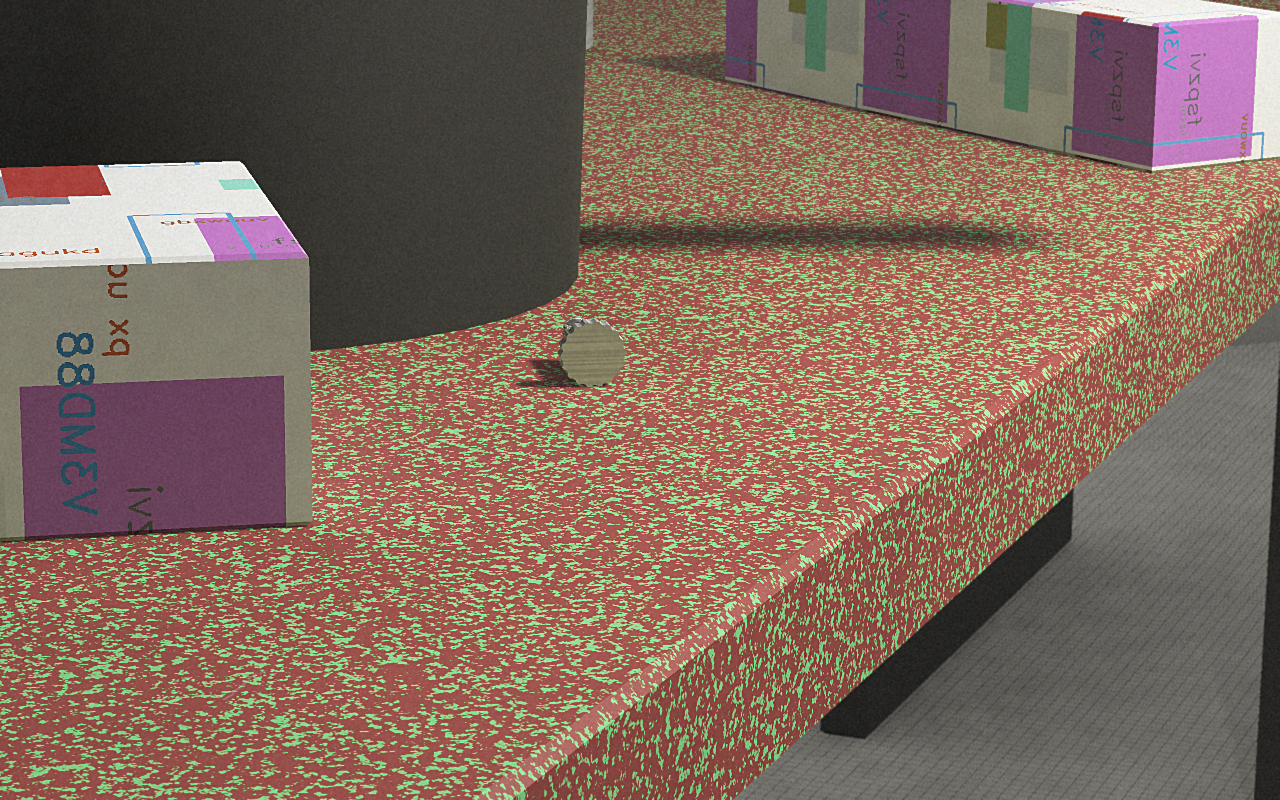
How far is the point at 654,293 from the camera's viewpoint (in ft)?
2.19

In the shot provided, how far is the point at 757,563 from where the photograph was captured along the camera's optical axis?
479 mm

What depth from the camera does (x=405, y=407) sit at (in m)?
0.57

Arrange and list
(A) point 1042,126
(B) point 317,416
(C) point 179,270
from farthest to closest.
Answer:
1. (A) point 1042,126
2. (B) point 317,416
3. (C) point 179,270

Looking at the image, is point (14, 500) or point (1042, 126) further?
point (1042, 126)

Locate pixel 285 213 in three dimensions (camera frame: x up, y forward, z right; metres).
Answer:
(0.034, 0.603, -0.066)

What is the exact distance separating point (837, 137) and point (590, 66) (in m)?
0.15

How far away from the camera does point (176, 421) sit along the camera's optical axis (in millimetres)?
487

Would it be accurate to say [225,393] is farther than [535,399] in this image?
No

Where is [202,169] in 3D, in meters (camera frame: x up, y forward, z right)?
(0.039, 0.556, -0.075)

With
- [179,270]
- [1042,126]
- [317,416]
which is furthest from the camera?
[1042,126]

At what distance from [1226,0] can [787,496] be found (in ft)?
2.33

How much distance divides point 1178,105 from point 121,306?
40.0cm

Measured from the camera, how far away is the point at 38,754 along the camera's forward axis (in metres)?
0.40

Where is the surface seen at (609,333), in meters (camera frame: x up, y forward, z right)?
(0.012, 0.584, -0.005)

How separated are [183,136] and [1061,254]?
0.21m

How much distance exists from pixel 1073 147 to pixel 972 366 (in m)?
0.25

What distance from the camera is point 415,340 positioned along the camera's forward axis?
62.2 cm

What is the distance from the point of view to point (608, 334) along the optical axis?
584 millimetres

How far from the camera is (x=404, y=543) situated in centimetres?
48.7

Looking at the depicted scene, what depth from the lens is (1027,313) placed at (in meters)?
0.65

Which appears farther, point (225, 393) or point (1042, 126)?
point (1042, 126)

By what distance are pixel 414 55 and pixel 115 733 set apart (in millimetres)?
231
